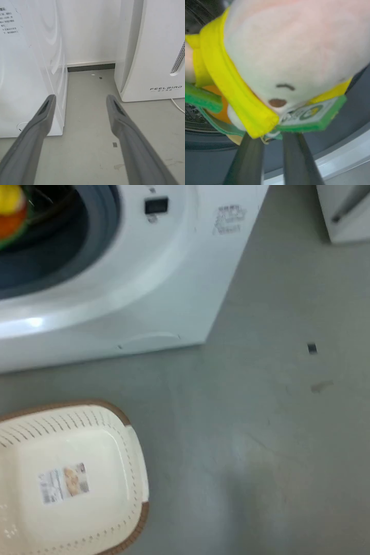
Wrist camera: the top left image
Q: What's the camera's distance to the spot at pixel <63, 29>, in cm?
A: The distance between the lens and the spot at pixel <63, 29> is 71.5 centimeters.
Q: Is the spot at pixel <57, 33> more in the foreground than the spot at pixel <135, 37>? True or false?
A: false
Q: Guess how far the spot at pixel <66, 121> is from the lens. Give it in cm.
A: From the lens, the spot at pixel <66, 121> is about 61.7 centimeters away.
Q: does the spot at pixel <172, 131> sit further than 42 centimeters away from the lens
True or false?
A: true
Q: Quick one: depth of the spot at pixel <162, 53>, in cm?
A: The range from the camera to the spot at pixel <162, 53> is 47.8 centimeters.
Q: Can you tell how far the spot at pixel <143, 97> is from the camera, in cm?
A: In this image, the depth of the spot at pixel <143, 97> is roughly 66.6 centimeters.
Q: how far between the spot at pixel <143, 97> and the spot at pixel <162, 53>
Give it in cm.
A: The spot at pixel <162, 53> lies at a distance from the spot at pixel <143, 97> of about 25.1 centimeters.
